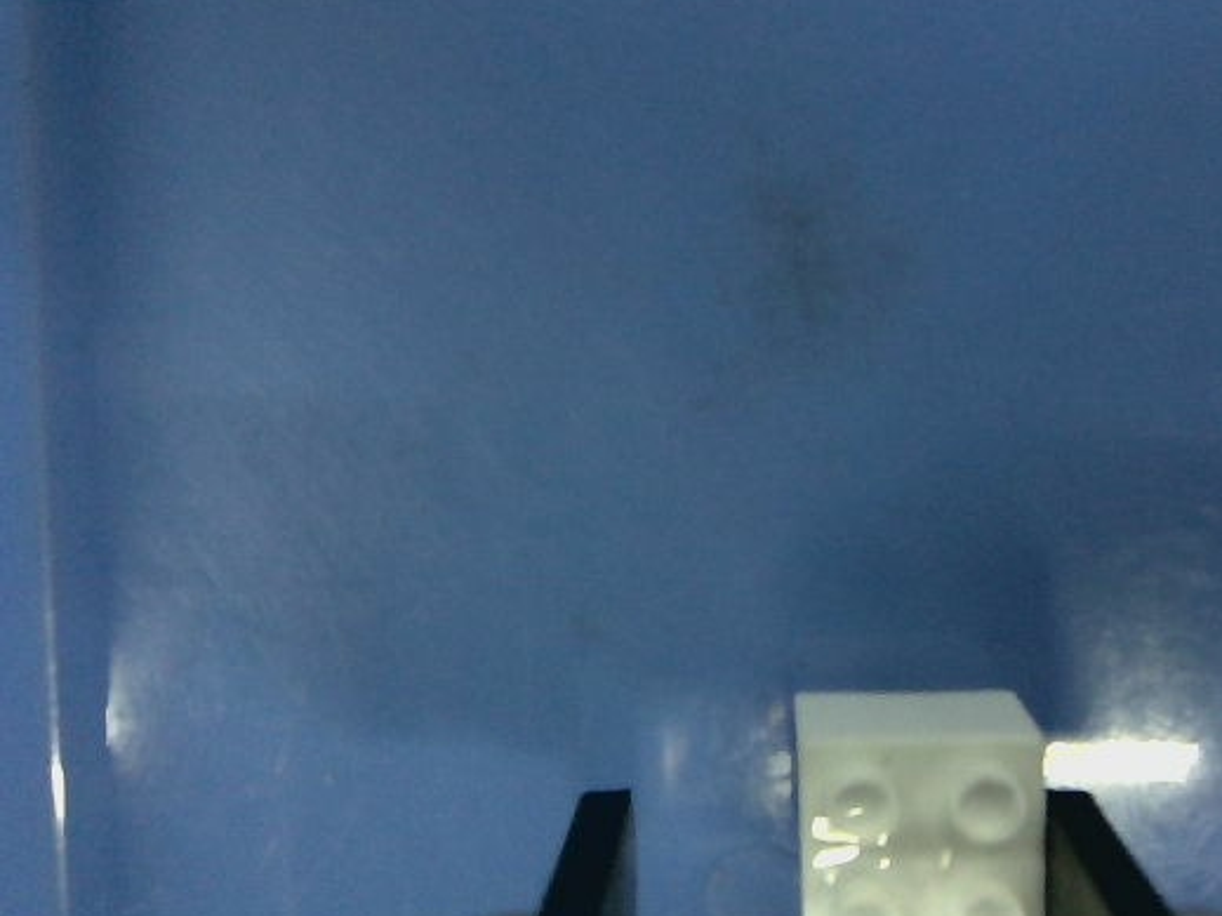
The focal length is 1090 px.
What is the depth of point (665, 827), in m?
0.170
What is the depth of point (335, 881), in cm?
17.1
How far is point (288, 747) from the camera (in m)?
0.169
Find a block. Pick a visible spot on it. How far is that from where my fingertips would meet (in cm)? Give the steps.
Where the fingertips would meet: pixel (844, 836), depth ~ 16.0 cm
Block: pixel (924, 794), depth ~ 14.7 cm
Ahead = object depth - fingertip depth = 14.7 - 16.0 = -1.3 cm
Right of the fingertips ~ 1.0 cm
Down from the fingertips ~ -1.0 cm
Straight-line distance = sqrt(ahead**2 + right**2 + down**2) = sqrt((-1.3)**2 + 1.0**2 + (-1.0)**2) = 1.9 cm
